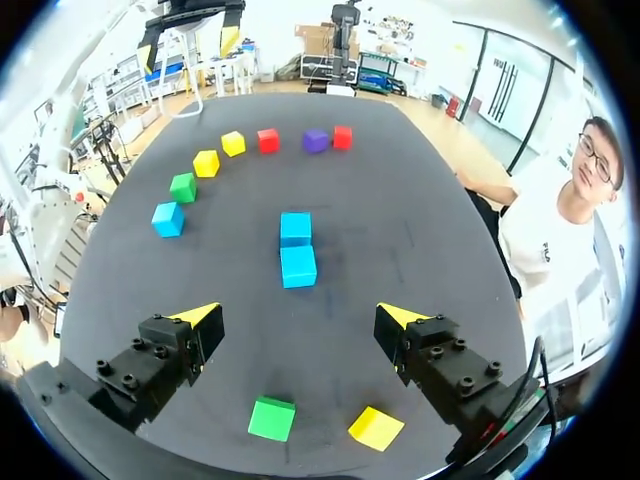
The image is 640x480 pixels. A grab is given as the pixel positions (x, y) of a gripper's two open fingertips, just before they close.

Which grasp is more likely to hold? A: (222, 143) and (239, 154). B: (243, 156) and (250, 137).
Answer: A

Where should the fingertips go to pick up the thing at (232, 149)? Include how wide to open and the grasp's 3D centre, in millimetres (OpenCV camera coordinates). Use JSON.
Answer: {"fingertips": [[217, 150], [249, 143]], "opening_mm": 58, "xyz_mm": [-127, -150, 331]}

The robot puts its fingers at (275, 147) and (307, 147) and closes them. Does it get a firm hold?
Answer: No

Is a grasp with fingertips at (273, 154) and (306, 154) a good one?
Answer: No

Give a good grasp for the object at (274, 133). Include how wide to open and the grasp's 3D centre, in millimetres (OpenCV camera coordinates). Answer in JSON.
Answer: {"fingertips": [[253, 146], [283, 141]], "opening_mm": 53, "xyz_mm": [-66, -154, 337]}

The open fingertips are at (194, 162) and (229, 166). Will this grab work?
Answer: Yes

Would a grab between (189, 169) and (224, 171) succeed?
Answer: Yes

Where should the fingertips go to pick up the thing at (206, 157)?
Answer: [[193, 168], [223, 167]]

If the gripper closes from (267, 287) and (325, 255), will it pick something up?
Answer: Yes

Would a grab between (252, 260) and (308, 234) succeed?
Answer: No

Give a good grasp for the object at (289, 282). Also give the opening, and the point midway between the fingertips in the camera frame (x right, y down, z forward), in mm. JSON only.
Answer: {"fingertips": [[271, 273], [324, 267]], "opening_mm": 52, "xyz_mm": [-8, 37, 204]}

